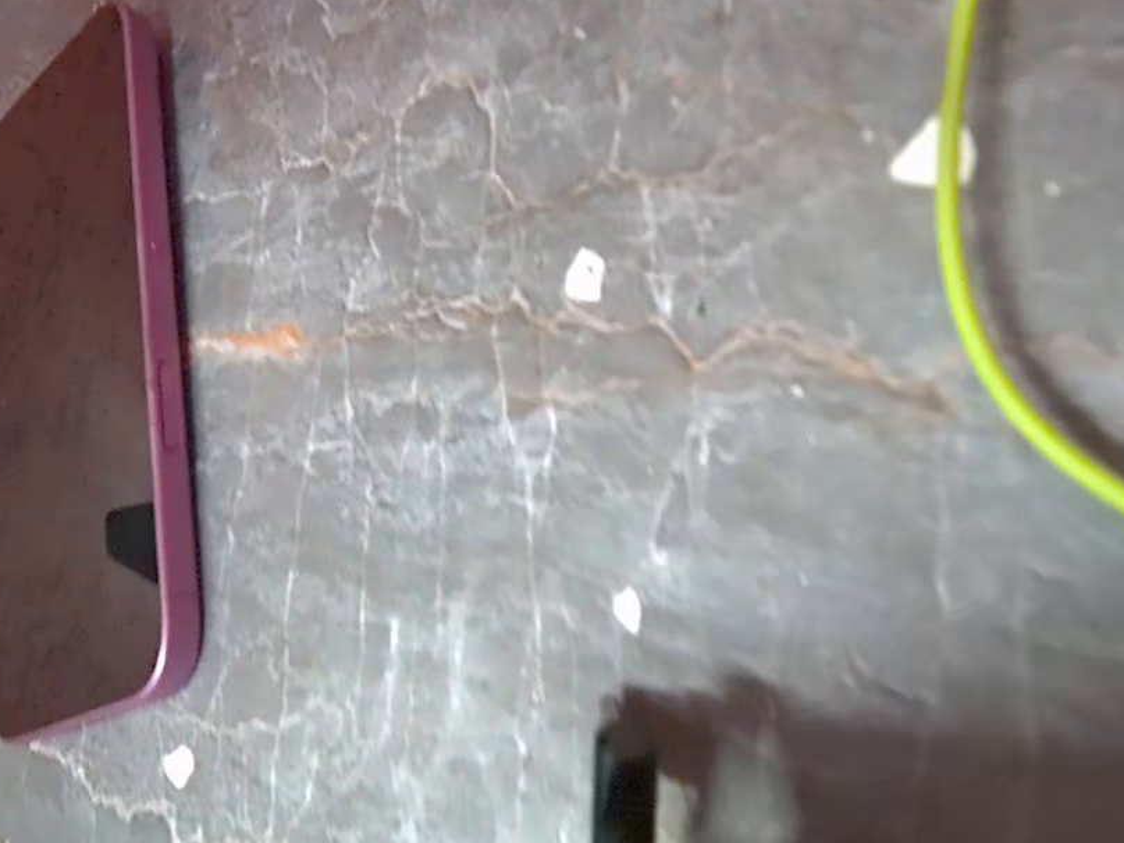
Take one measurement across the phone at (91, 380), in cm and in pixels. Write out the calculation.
True size: about 14.7 cm
Opposite edges: (89, 21), (94, 718)
Apparent size = sqrt((94 - 89)^2 + (718 - 21)^2) = 697 px
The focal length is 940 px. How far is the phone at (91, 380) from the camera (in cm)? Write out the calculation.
Distance = focal length * true size / apparent size = 940 * 14.7 / 697 = 19.8 cm
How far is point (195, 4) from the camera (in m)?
0.217
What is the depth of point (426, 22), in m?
0.166
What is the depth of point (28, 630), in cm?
20.3
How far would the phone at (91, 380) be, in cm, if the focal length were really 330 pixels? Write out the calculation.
Distance = focal length * true size / apparent size = 330 * 14.7 / 697 = 7.0 cm
